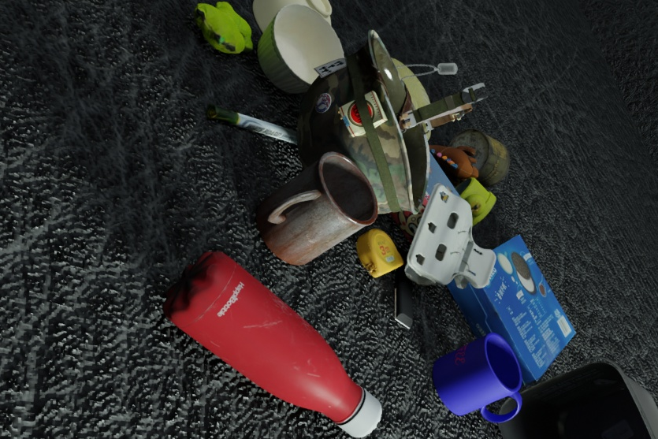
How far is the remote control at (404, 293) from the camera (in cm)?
95.8
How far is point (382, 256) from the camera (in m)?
0.908
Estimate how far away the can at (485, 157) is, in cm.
128.4
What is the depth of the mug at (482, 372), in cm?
92.4
